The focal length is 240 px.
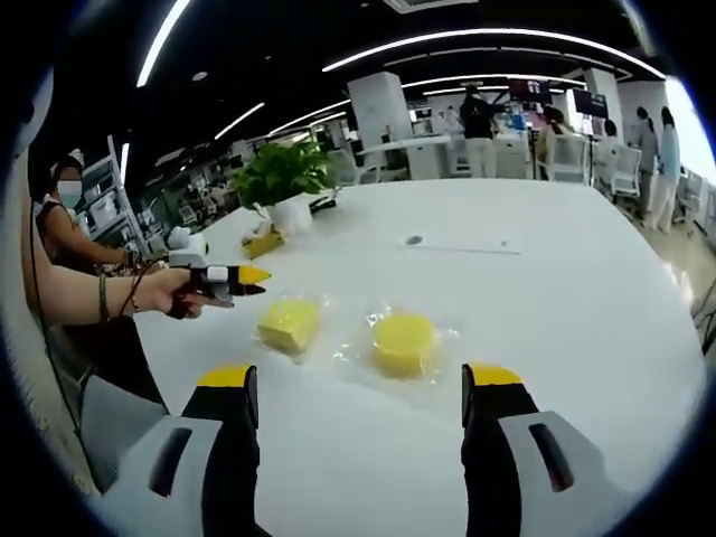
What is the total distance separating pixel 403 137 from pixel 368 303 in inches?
211.49

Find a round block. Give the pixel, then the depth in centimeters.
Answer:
[403,339], 27.2 centimeters

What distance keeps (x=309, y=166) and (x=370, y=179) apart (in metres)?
2.41

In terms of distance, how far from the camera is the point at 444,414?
0.677 ft

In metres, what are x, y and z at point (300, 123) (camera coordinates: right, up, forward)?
(-1.454, 3.447, 4.937)

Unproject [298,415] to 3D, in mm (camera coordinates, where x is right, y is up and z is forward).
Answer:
(-77, -190, 245)

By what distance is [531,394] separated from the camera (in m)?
0.18

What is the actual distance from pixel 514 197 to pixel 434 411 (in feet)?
2.35

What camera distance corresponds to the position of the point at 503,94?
387.0cm

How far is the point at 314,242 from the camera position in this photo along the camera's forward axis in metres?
0.69

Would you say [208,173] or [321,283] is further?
[208,173]

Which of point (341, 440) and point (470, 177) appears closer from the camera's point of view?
point (341, 440)

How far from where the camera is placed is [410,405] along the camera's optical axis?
22.9 centimetres

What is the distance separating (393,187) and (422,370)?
903mm

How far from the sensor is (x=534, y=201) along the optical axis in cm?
58.3

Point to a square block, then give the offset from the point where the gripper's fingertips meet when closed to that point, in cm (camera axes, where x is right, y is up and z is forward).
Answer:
(289, 323), offset (-11.9, -3.7, 21.5)

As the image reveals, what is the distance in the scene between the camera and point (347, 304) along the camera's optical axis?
41.3cm

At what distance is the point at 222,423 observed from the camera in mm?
57

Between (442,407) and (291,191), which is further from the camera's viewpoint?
(291,191)
